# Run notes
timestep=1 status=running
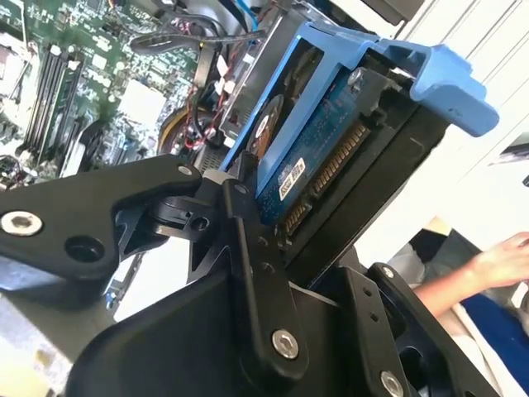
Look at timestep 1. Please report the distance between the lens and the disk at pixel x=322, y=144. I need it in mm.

Approx. 109mm

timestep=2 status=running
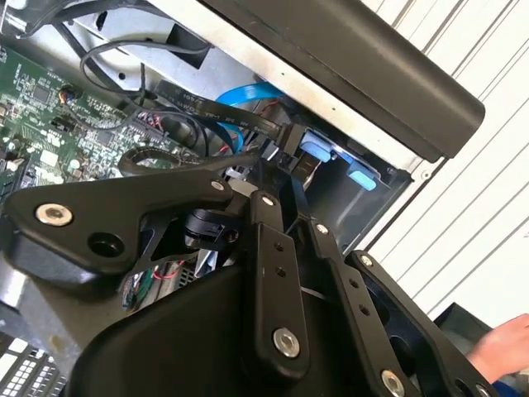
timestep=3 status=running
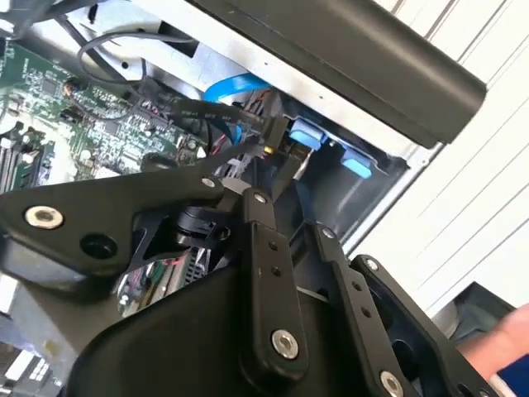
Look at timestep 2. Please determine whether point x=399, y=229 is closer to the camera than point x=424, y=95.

No

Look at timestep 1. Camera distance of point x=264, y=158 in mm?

Approx. 145mm

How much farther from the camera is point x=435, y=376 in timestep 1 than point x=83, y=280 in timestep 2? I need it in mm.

23mm

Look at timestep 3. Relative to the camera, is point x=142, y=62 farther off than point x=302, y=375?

Yes

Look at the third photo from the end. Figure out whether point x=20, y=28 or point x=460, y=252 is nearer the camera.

Point x=20, y=28

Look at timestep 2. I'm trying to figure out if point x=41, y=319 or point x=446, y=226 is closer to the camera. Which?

Point x=41, y=319

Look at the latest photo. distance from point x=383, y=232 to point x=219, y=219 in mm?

Approx. 311mm

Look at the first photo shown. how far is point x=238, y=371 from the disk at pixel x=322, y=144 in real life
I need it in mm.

Approx. 72mm

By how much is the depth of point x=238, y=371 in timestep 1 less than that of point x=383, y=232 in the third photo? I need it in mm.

316mm

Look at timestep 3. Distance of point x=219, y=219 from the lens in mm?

Approx. 114mm

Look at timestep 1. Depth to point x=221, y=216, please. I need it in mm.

Approx. 105mm

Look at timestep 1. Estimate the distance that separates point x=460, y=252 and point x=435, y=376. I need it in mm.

Approx. 804mm

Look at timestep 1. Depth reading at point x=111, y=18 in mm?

Approx. 346mm

